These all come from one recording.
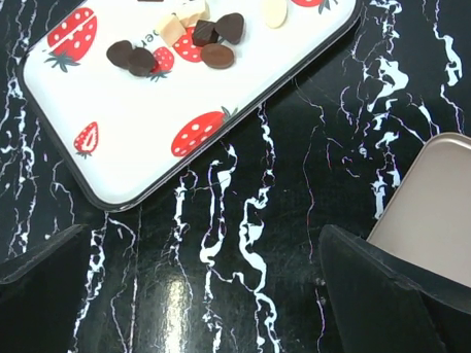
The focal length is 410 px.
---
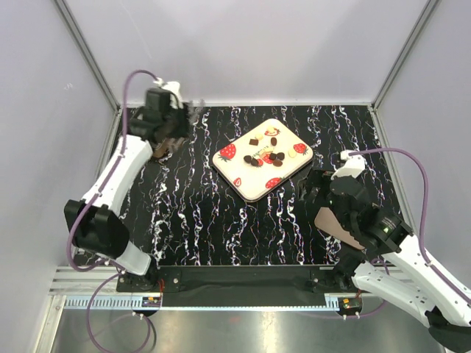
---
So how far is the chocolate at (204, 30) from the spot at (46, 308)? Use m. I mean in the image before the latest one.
0.386 m.
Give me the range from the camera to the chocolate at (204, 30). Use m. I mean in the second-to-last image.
0.439 m.
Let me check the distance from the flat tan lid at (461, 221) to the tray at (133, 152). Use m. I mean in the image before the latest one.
0.318 m.
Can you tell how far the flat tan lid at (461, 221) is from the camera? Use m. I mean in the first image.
0.347 m.
